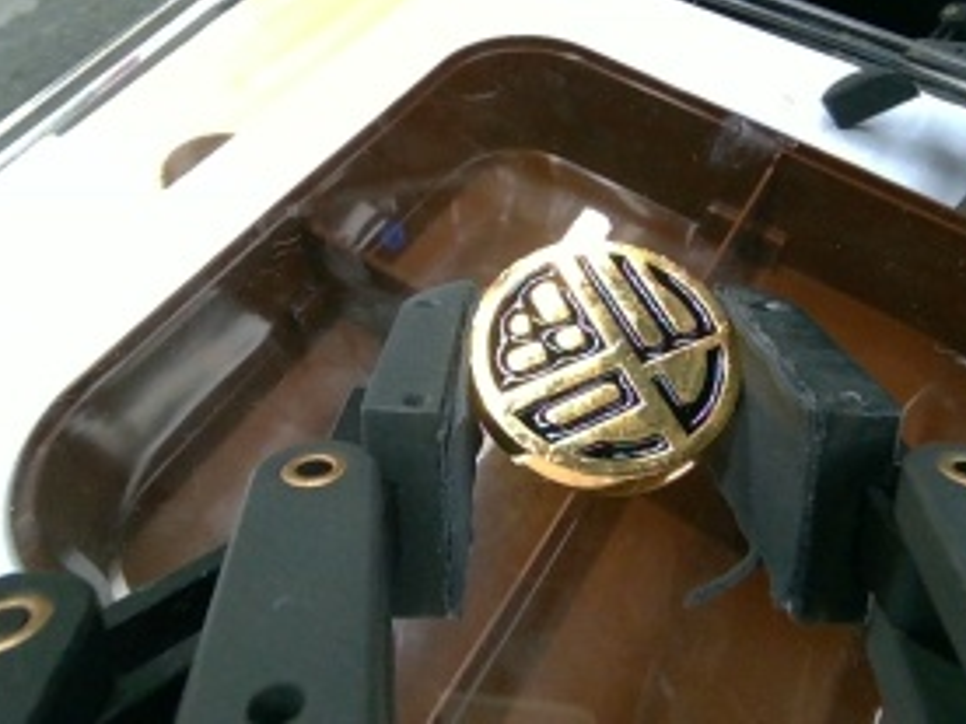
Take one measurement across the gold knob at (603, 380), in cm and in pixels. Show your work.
Real size ≈ 3.3 cm
Endpoints: (603, 239), (603, 491)
Size in pixels = 491 - 239 = 252 px
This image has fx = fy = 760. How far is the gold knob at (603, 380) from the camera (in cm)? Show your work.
Distance from the camera = focal length * real size / size in pixels = 760 * 3.3 / 252 = 10.0 cm
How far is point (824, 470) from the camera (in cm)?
7.4
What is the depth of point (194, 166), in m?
0.345
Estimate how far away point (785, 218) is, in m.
0.301
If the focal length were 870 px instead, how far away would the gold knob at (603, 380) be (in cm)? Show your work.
Distance from the camera = focal length * real size / size in pixels = 870 * 3.3 / 252 = 11.4 cm
